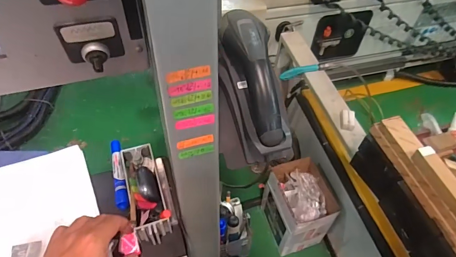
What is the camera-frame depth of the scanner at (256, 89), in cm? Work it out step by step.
Opposite edges: (237, 9), (259, 164)
Physical size across the line of sight ≈ 20.9 cm
Apparent size = sqrt((259 - 237)^2 + (164 - 9)^2) = 157 px
Focal length ≈ 330 px
Distance = focal length * physical size / apparent size = 330 * 20.9 / 157 = 43.9 cm
